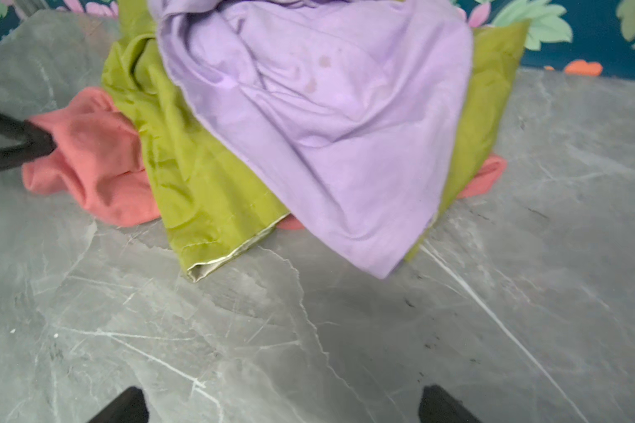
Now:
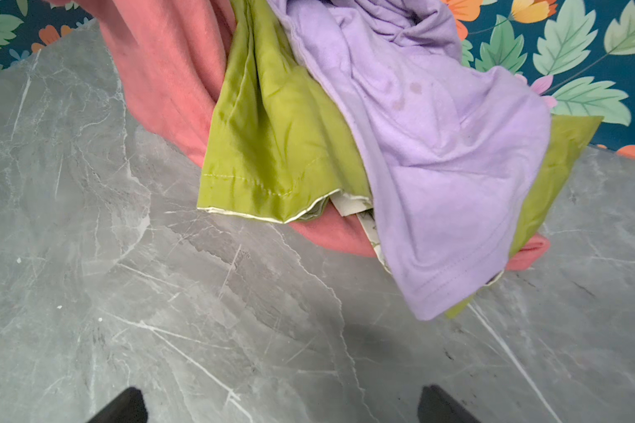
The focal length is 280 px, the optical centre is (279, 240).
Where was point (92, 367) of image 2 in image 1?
[53, 384]
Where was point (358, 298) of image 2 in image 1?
[315, 264]
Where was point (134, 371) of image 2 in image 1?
[95, 380]
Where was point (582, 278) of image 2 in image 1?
[536, 202]
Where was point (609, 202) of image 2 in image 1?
[558, 122]
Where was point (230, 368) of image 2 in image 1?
[192, 357]
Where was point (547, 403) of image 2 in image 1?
[509, 331]
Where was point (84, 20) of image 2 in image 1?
[8, 32]
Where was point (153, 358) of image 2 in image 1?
[114, 363]
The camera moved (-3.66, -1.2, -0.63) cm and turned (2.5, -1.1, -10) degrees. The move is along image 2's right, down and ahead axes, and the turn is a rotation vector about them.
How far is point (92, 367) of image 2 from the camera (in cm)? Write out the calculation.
Match in image 1: (53, 384)
Lens distortion: small, but non-square pixels can throw off triangulation
Estimated depth ≈ 21.1 cm
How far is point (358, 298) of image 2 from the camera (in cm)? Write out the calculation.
Match in image 1: (315, 264)
Lens distortion: small
Without the rotation = (315, 264) rotated by (-2.5, 1.1, 10) degrees = (315, 283)
Shift in x = 315 − 358 = -43 px
Pixels from centre = 315 − 279 = 36 px
Depth = (focal length × move right − pixels from centre × move ahead) ÷ shift = (280 × (-3.66) − 36 × (-0.63)) ÷ (-43) = (-1024.8 − (-22.68)) ÷ (-43) = -1002.12 ÷ (-43) = 23.3 cm
